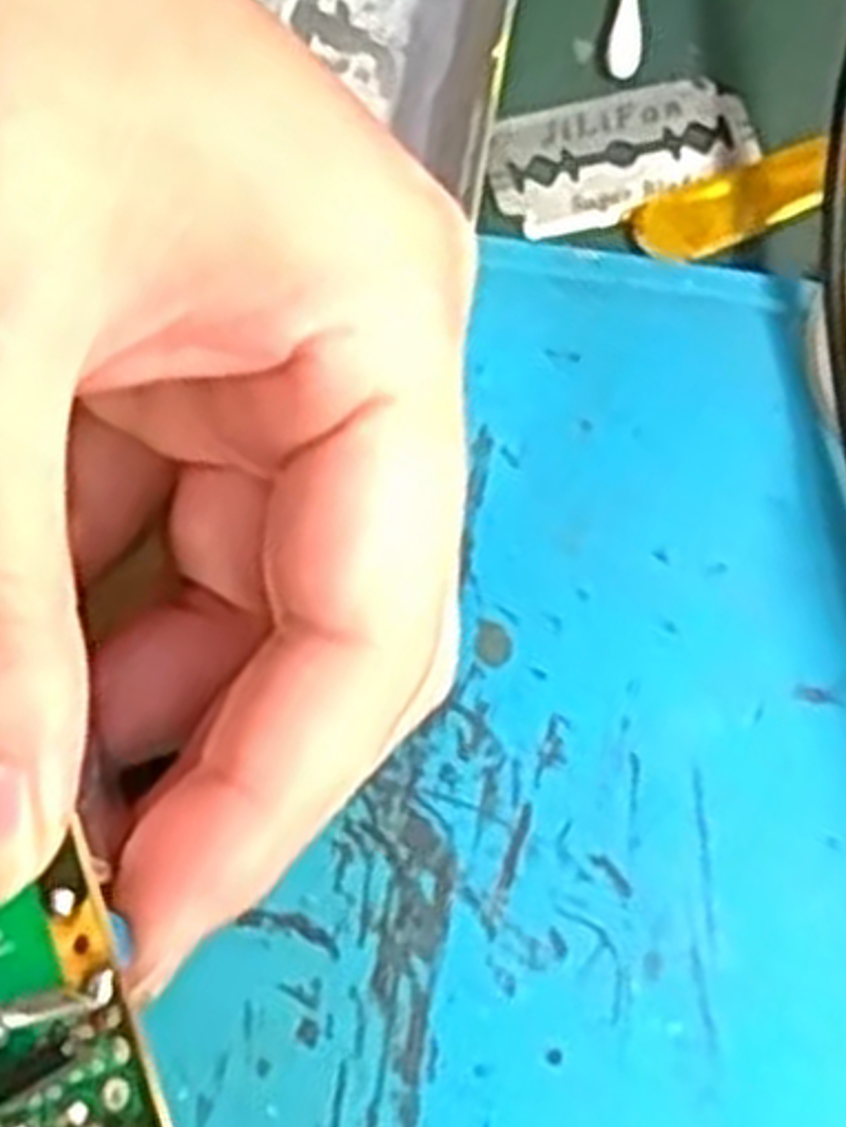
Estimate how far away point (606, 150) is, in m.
0.265
